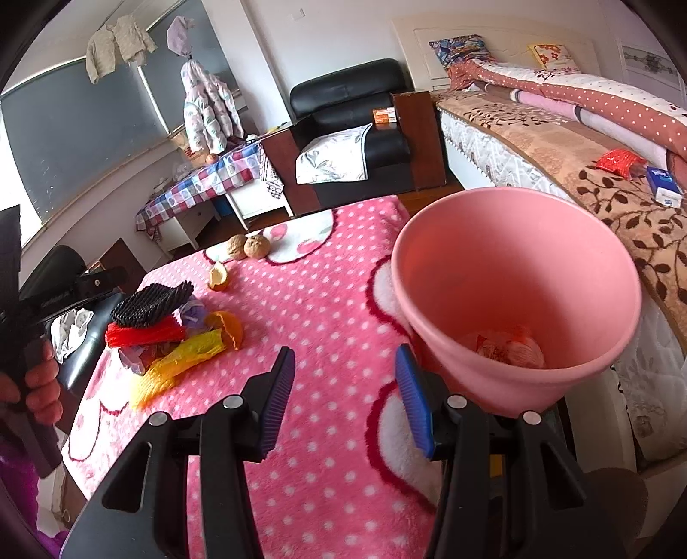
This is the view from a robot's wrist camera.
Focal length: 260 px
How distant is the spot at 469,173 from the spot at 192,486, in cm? 118.0 cm
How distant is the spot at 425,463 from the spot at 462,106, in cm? 112.6 cm
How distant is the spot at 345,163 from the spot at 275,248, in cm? 104.3 cm
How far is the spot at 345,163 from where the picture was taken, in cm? 123.1 cm
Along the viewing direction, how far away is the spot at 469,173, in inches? 36.5 in
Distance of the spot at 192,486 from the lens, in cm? 13.9 cm
